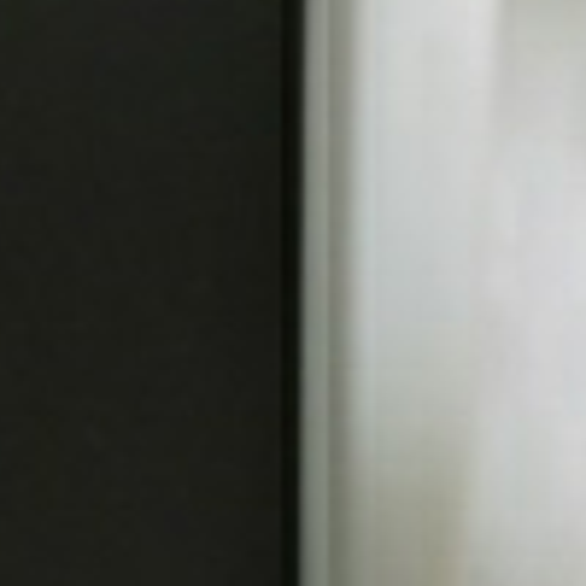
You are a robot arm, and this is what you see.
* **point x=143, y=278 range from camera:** 12.8 cm
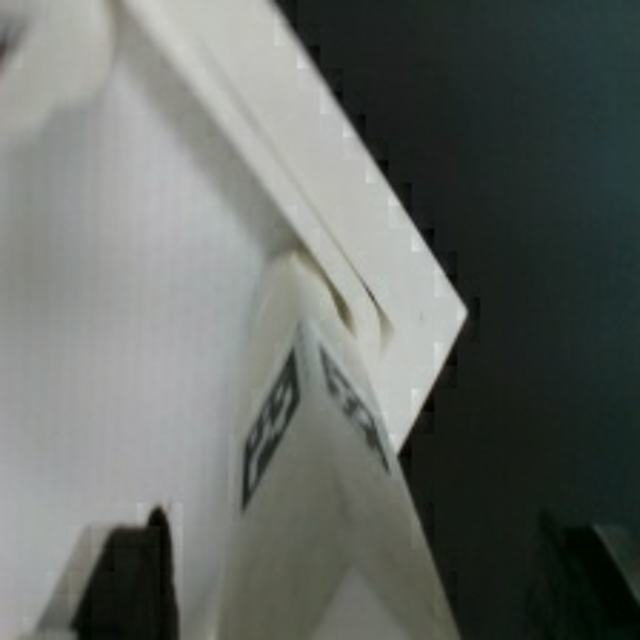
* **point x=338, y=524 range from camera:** 6.6 cm
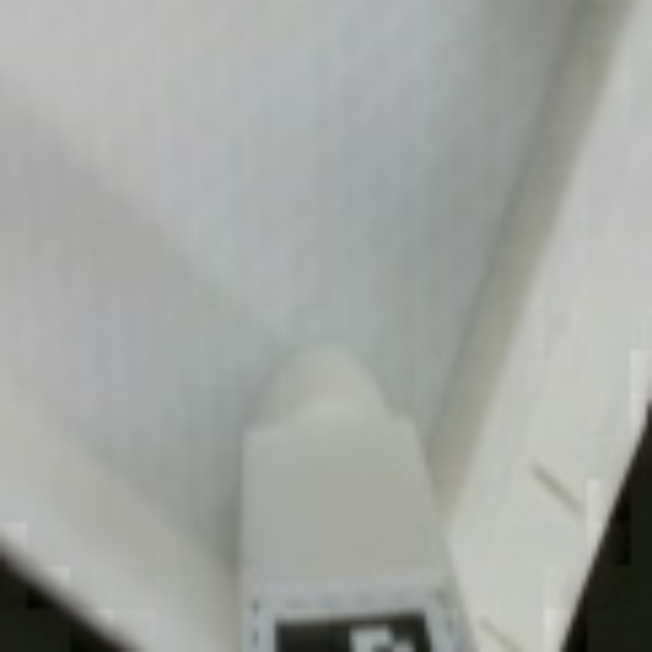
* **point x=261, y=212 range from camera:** 17.4 cm
